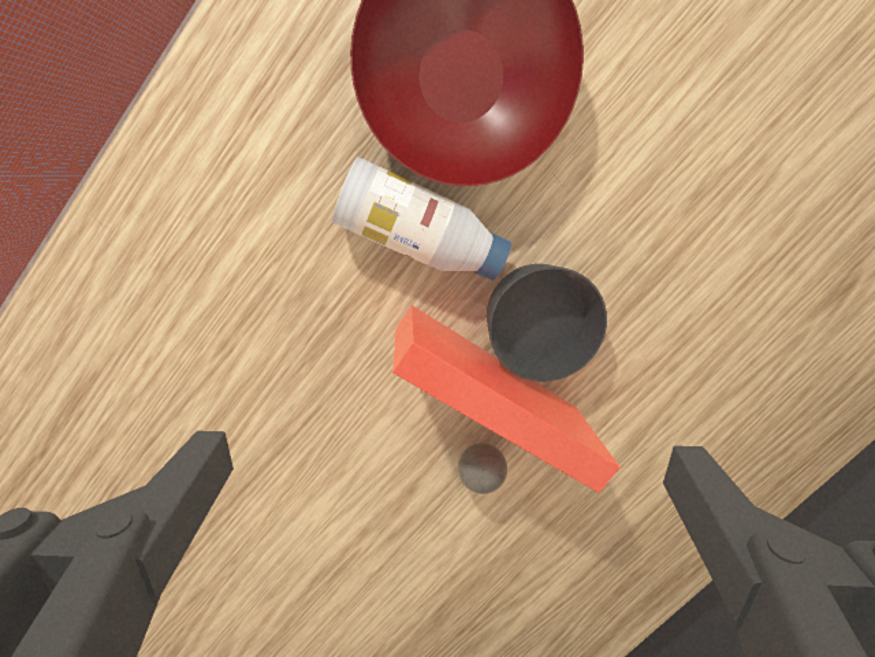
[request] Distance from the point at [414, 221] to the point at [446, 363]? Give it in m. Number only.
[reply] 0.092
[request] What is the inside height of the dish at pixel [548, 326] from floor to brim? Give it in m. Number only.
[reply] 0.033
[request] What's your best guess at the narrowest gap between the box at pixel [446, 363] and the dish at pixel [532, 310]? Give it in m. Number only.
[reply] 0.004
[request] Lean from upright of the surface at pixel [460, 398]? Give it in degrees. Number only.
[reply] 90
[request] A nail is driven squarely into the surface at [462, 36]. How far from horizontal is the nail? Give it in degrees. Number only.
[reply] 89
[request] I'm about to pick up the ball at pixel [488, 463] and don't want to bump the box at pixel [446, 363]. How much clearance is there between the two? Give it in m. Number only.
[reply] 0.036
